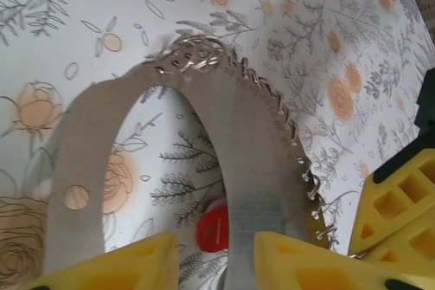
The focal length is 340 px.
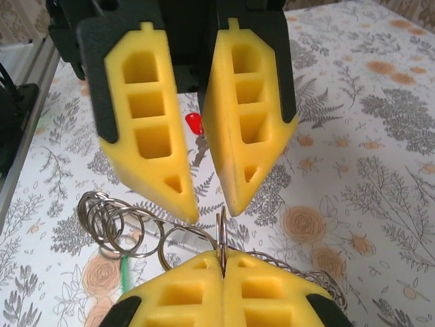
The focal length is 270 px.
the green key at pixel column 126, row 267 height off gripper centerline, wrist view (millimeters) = down: 120
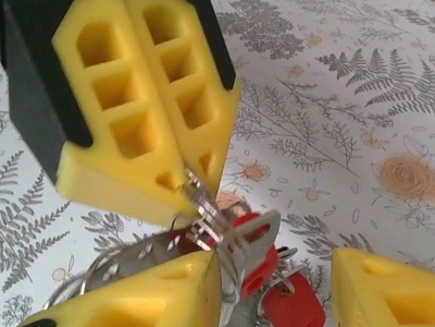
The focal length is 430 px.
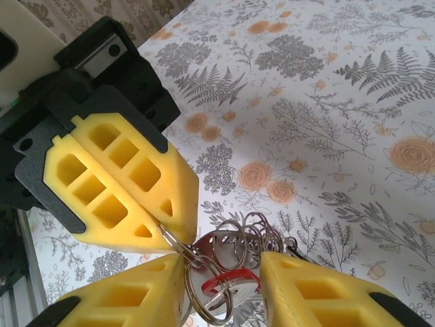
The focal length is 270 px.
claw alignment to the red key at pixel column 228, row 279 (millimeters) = right: 3; down: 17
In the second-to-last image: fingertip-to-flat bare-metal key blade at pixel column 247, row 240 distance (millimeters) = 34
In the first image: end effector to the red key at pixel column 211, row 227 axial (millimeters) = 58
